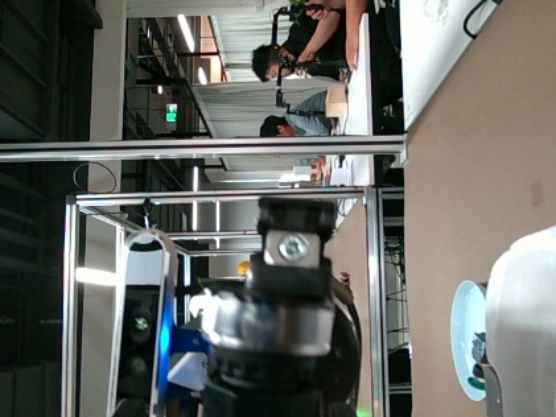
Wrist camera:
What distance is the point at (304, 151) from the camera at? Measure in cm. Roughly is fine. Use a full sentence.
From the viewpoint of this photo, the point at (304, 151) is 134 cm away.
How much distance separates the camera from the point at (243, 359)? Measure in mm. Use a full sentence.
The point at (243, 359) is at a depth of 146 mm.
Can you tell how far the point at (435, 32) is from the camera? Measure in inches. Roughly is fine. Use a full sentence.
The point at (435, 32) has a depth from the camera of 42 in.
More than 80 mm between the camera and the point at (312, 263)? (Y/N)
Y
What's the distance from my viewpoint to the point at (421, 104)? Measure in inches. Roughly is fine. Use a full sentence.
From where the picture was taken, the point at (421, 104) is about 46 in away.
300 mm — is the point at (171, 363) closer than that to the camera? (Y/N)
Y
